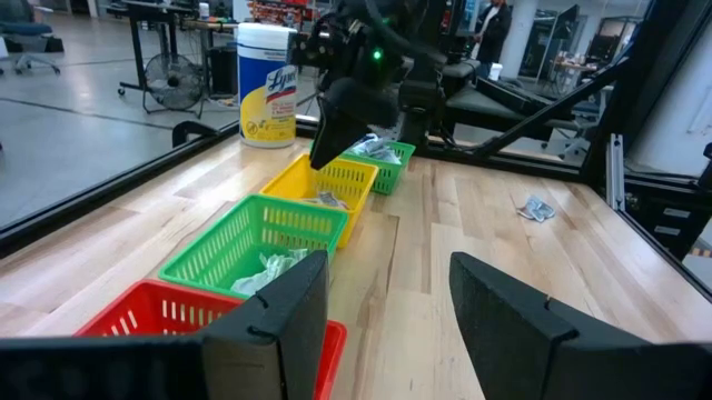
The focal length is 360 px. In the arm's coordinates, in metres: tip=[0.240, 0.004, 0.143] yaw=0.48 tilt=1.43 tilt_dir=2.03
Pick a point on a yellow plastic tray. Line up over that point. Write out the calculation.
Yellow plastic tray: pixel (345, 178)
Spot straight below the gripper: below the image
Offset right in the image ≈ -0.015 m
Offset up in the image ≈ 0.398 m
Image right, in the arm's axes = (cos(yaw), sin(yaw)) = (cos(0.48), sin(0.48)) = (0.887, 0.462)
Image up, in the arm's axes = (-sin(yaw), cos(yaw)) = (-0.462, 0.887)
Move = offset right × image right + offset up × image up = -0.015 × (0.887, 0.462) + 0.398 × (-0.462, 0.887) = (-0.197, 0.346) m
New position = tip + move = (0.240, 0.004) + (-0.197, 0.346) = (0.043, 0.350) m
Distance to move = √((-0.197)² + 0.346²) = 0.398 m
Lined up before moving (within 0.02 m)? 0.398 ≥ 0.02, so no
